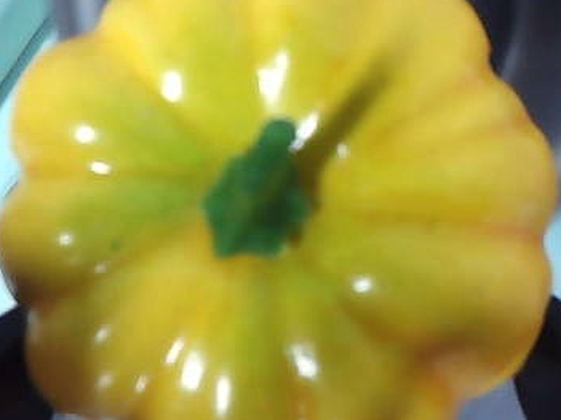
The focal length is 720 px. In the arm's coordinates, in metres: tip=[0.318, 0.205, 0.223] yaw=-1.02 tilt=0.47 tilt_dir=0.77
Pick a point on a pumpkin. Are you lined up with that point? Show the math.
Pumpkin: pixel (275, 205)
Where the gripper would land: (291, 303)
Error right in the image: about 0.001 m
Error up in the image: about 0.017 m
Image right, in the arm's axes = (cos(yaw), sin(yaw)) = (cos(-1.02), sin(-1.02)) = (0.523, -0.852)
Image up, in the arm's axes = (-sin(yaw), cos(yaw)) = (0.852, 0.523)
Move = error right * image right + error up * image up = 0.001 * (0.523, -0.852) + 0.017 * (0.852, 0.523) = (0.015, 0.008) m
Goal = tip + move = (0.318, 0.205) + (0.015, 0.008) = (0.333, 0.213) m
Length of the move = sqrt(0.015^2 + 0.008^2) = 0.017 m
Lined up (within 0.02 m)? 0.017 < 0.02, so yes
